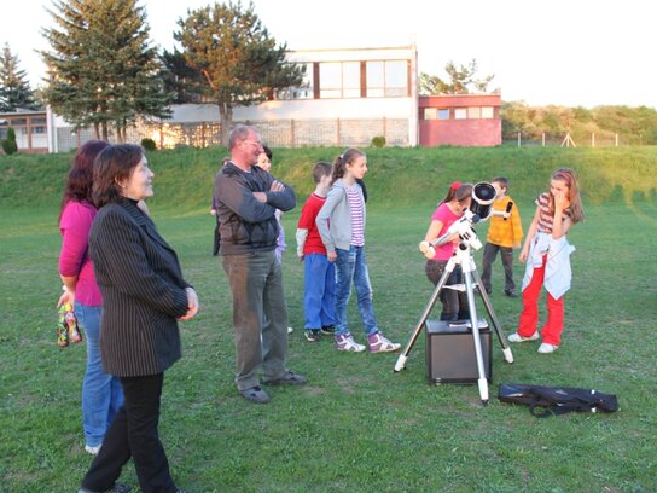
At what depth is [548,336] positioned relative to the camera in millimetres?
6384

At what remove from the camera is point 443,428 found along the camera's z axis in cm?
455

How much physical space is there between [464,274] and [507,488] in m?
1.94

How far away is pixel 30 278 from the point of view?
1101 cm

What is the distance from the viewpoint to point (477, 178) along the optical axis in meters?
29.0

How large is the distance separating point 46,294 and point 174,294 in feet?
23.4

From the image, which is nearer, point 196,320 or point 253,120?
point 196,320

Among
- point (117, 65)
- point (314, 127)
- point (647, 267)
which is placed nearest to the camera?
point (647, 267)

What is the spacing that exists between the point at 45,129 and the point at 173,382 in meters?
41.9

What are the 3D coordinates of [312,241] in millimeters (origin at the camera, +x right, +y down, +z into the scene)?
(-178, -59, 7147)

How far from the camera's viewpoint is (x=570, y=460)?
13.2 ft

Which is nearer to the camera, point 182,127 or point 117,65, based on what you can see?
point 117,65

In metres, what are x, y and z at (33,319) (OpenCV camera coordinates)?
(-3.61, 0.89, 7.93)

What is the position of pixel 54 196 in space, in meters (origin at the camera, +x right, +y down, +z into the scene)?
(-12.12, -2.22, 28.81)

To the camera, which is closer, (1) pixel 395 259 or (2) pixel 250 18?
(1) pixel 395 259

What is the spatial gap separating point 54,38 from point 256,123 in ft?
41.2

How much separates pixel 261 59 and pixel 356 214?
3159cm

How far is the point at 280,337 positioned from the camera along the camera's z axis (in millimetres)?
5498

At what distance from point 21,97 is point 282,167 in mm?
38433

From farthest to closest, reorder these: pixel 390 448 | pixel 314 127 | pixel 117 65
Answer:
pixel 314 127 > pixel 117 65 > pixel 390 448

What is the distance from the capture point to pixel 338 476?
3865mm

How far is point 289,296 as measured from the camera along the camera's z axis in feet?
31.2

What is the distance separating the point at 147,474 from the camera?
343cm
